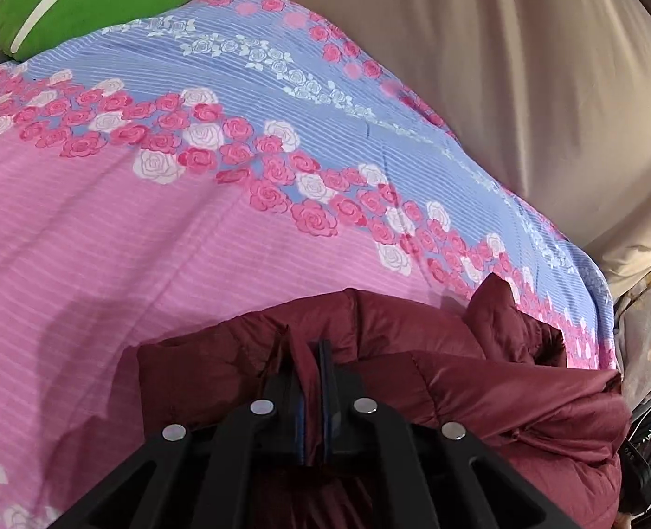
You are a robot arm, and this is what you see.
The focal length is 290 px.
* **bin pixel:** Not found.
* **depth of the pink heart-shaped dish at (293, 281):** Not visible.
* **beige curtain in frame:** Yes.
